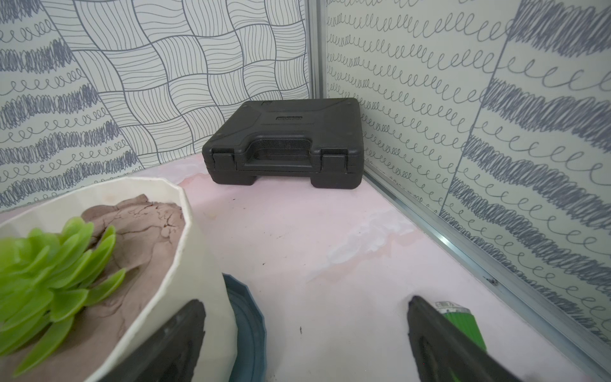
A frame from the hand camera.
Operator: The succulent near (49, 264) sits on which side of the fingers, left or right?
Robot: left
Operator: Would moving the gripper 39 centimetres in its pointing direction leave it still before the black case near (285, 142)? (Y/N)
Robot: N
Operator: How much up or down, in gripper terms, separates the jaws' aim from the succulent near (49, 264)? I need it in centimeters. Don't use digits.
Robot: up: two centimetres
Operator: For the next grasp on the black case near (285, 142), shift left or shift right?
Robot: left
